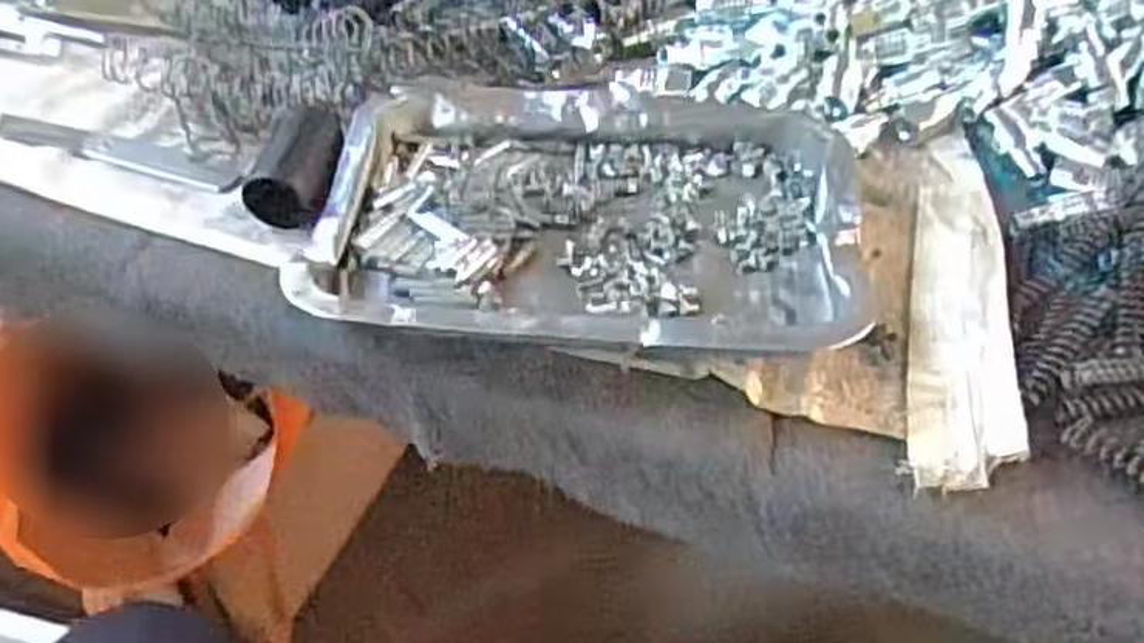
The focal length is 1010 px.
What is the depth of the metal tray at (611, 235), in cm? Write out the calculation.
Endpoints: (280, 269), (874, 312)
Real size ≈ 28.5 cm
Size in the image = √((874 - 280)² + (312 - 269)²) = 596 px
Depth = focal length · real size / size in the image = 1010 · 28.5 / 596 = 48.3 cm
